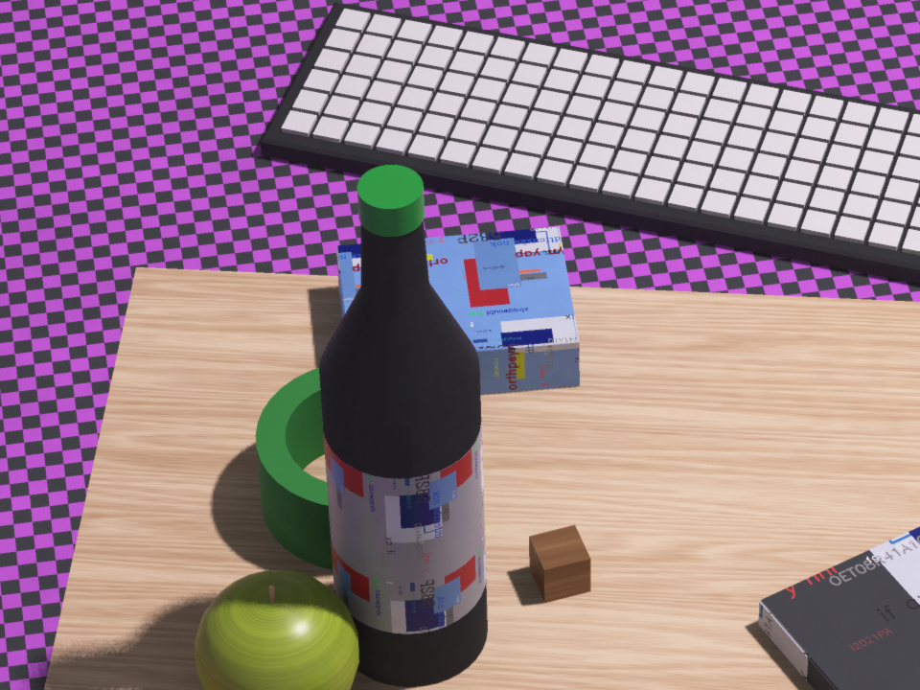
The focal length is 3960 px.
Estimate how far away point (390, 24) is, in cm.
231.7
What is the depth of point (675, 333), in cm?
214.9
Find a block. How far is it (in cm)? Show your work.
Pixel: (560, 563)
Endpoints: (551, 531), (568, 596)
Size in the image = sqrt((568 - 551)^2 + (596 - 531)^2) = 67 px
Real size ≈ 3.4 cm
Depth = focal length * real size / size in the image = 3960 * 3.4 / 67 = 201.0 cm
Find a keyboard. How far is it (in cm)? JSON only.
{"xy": [610, 139], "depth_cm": 223.9}
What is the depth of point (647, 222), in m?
2.20
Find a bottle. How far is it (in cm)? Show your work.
Pixel: (404, 453)
Endpoints: (323, 428), (481, 423)
Size in the image = sqrt((481 - 323)^2 + (428 - 423)^2) = 158 px
Real size ≈ 7.5 cm
Depth = focal length * real size / size in the image = 3960 * 7.5 / 158 = 188.0 cm
